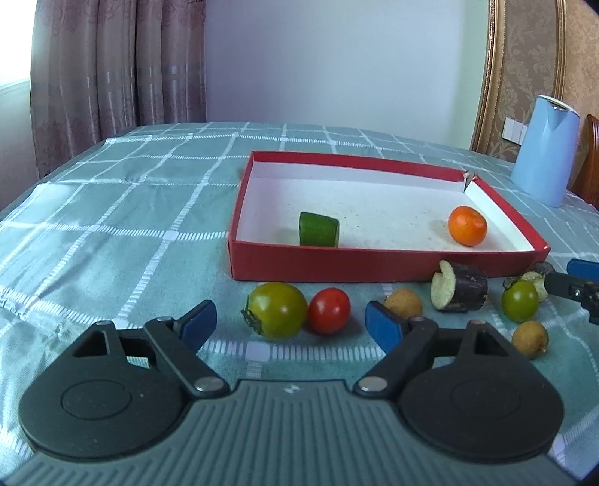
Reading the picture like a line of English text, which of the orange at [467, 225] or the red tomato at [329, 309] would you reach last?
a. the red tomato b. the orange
b. the orange
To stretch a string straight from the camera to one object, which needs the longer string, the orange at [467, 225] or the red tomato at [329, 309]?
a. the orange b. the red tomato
a. the orange
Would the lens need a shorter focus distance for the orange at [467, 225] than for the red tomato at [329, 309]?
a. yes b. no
b. no
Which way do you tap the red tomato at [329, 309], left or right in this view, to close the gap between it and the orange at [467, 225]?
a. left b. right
b. right
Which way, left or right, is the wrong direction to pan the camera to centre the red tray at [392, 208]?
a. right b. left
b. left
